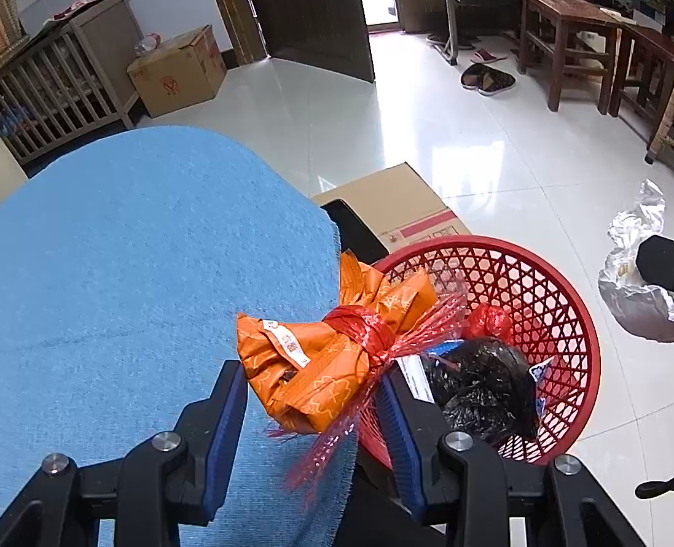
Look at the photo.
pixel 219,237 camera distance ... 34 cm.
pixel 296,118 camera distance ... 161 cm.
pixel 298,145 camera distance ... 148 cm.
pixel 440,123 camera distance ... 141 cm.
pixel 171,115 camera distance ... 191 cm.
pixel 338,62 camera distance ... 178 cm.
